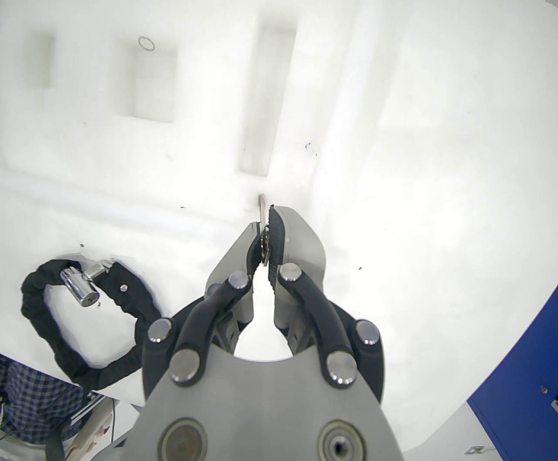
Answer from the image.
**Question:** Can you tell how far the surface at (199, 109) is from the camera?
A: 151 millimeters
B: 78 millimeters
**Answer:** A

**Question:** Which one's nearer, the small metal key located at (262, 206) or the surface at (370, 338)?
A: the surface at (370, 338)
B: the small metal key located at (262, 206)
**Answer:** A

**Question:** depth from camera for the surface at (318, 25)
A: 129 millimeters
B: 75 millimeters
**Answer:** A

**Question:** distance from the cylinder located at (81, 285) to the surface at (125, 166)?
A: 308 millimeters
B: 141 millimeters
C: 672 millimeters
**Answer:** B

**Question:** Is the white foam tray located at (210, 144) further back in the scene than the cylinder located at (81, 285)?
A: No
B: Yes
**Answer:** A

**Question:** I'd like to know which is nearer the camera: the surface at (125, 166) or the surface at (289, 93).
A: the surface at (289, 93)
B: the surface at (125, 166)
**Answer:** A

